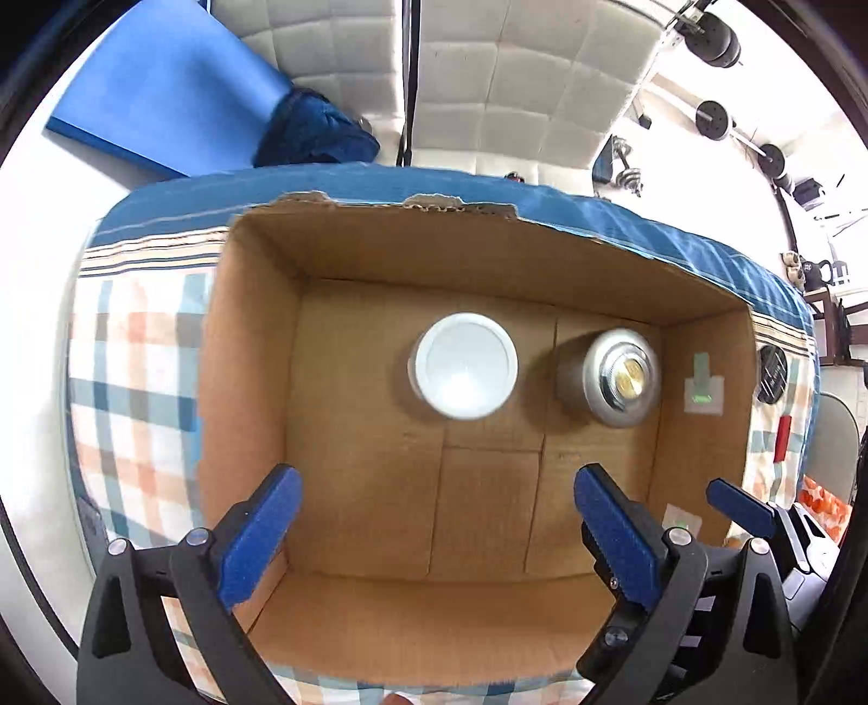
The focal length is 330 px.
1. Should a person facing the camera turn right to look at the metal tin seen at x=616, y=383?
no
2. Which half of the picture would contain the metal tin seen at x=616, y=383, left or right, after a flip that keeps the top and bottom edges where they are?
left
